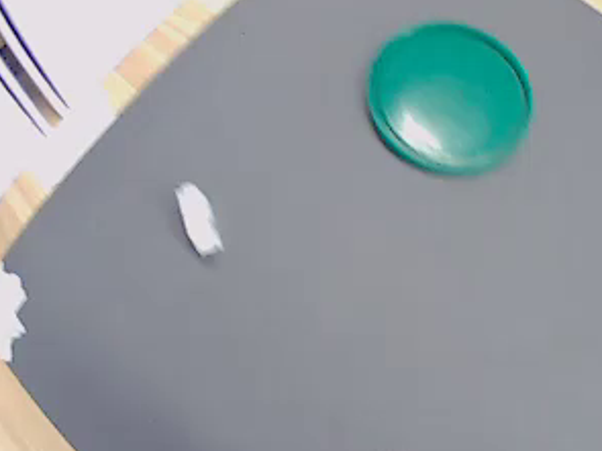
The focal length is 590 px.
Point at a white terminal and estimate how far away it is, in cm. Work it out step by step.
Location: (198, 221)
Endpoints: (186, 182), (210, 256)
Span in pixels = √((210 − 186)² + (256 − 182)²) = 78 px
True span ≈ 3.5 cm
Depth = focal length × true span ÷ span in pixels = 590 × 3.5 ÷ 78 = 26.5 cm
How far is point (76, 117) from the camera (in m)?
0.294
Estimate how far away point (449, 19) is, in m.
0.321
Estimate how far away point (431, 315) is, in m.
0.251
